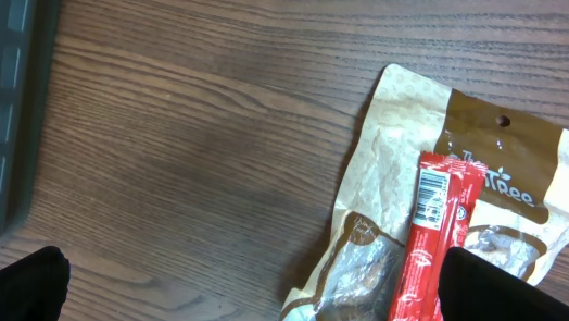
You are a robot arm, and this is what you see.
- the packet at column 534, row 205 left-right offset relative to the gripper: right: 0.170 m
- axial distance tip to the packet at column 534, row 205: 0.099 m
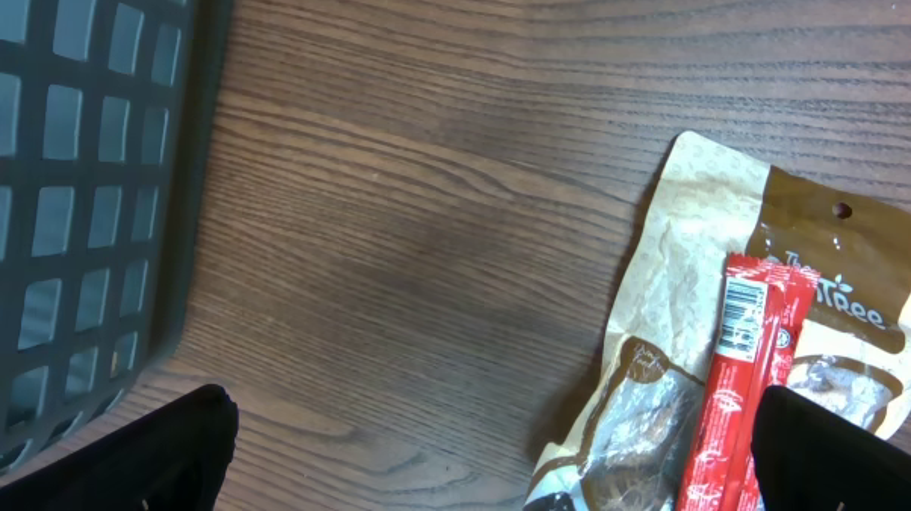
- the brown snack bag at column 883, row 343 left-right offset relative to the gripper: right: 0.168 m
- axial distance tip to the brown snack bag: 0.095 m
